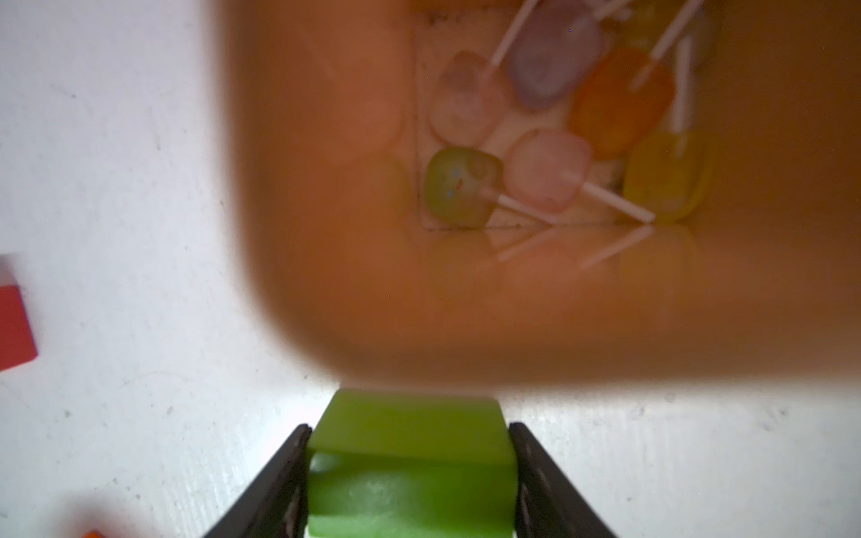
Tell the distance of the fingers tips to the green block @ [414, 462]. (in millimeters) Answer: The green block @ [414, 462] is 19 millimeters away.
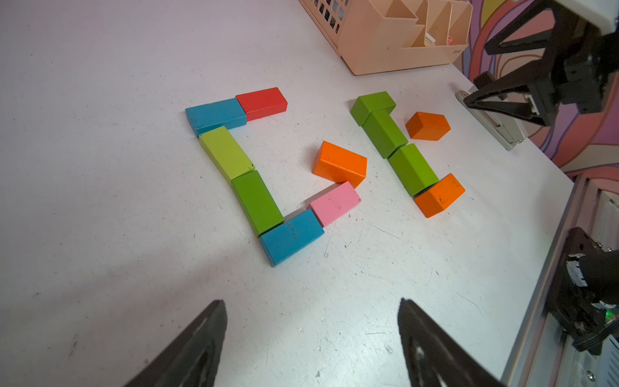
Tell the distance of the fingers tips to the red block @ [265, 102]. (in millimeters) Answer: The red block @ [265, 102] is 246 millimeters away.
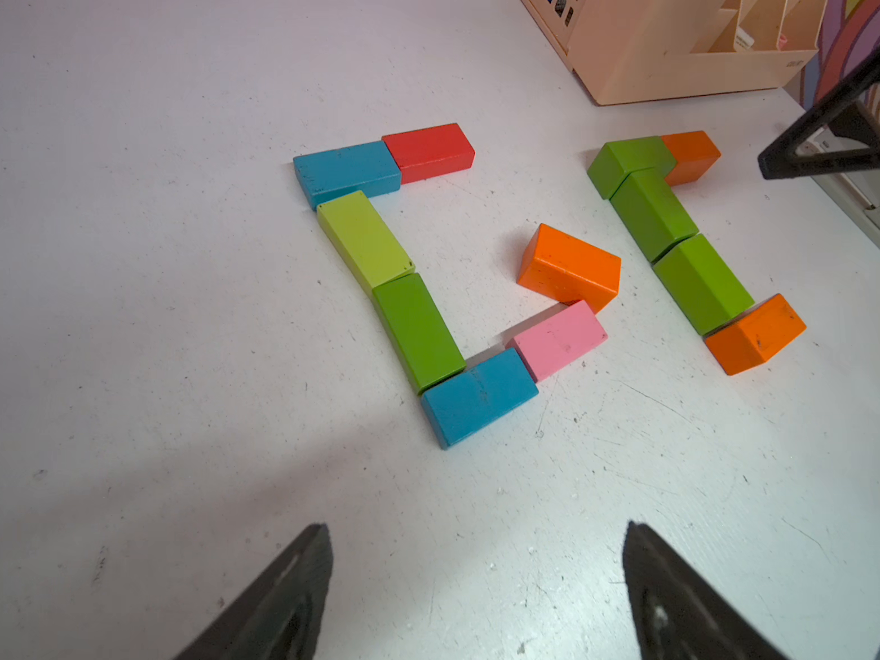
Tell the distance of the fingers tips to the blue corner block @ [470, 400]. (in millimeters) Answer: The blue corner block @ [470, 400] is 105 millimeters away.
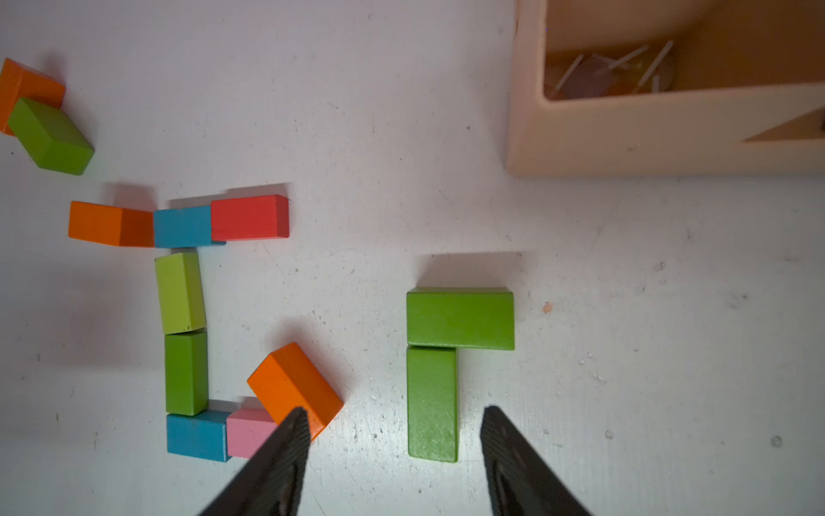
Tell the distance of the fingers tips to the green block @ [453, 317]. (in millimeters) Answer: The green block @ [453, 317] is 79 millimeters away.
